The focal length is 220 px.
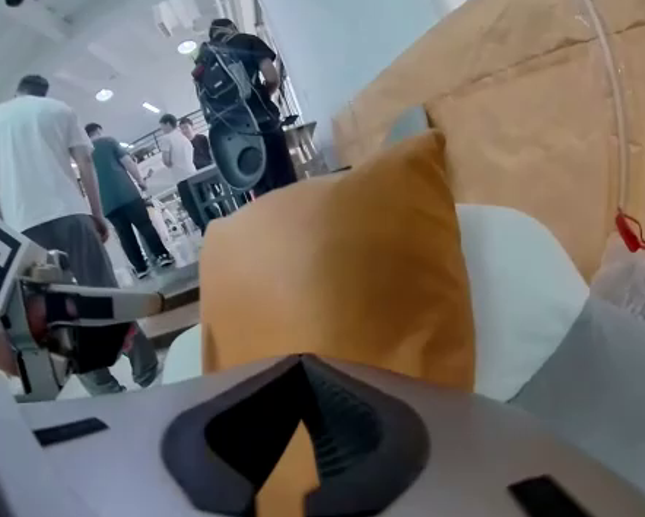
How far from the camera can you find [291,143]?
1632mm

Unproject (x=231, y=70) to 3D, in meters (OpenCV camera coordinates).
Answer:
(-0.463, -0.991, 0.869)

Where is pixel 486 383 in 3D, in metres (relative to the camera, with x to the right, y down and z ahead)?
(0.198, 0.150, 0.216)

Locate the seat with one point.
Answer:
[518, 272]

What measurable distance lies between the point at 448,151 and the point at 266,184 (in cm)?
98.5

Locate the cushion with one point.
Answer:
[342, 272]

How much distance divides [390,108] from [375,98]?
126 millimetres

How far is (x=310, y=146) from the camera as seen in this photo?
68.44 inches

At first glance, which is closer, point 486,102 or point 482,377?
point 482,377

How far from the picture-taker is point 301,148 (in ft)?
5.696

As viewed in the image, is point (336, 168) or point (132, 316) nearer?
point (132, 316)

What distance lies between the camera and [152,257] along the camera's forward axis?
183.8cm

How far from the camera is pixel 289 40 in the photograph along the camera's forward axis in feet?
5.372

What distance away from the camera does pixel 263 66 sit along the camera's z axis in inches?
38.24

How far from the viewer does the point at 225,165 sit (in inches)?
42.37

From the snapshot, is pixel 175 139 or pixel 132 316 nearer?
pixel 132 316

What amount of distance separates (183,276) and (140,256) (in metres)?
0.637

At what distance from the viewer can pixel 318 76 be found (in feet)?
4.846

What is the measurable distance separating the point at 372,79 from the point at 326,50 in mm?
644
